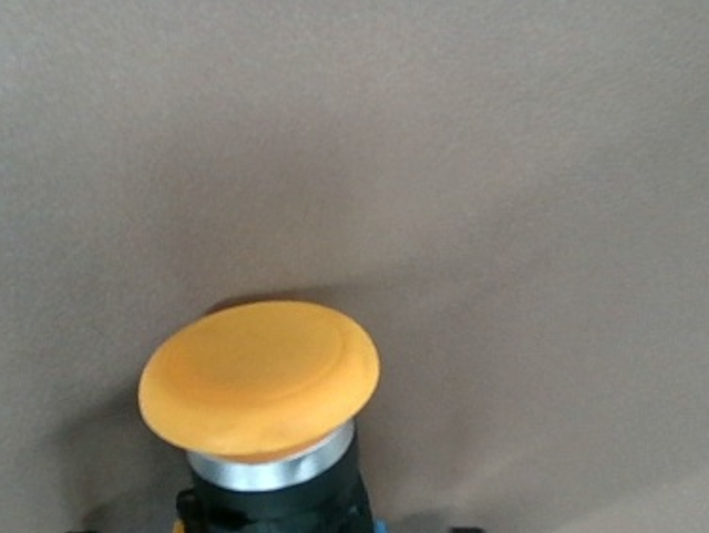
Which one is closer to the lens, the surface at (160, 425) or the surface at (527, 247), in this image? The closer one is the surface at (160, 425).
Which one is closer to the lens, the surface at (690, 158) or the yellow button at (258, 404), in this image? The closer one is the yellow button at (258, 404).
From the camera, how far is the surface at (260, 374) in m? Depth: 0.116 meters.
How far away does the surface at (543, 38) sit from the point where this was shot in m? Roughly 0.126 meters from the viewpoint.
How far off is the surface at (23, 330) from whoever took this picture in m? 0.131 meters or so.
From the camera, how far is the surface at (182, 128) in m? Somewhere near 0.122 meters.
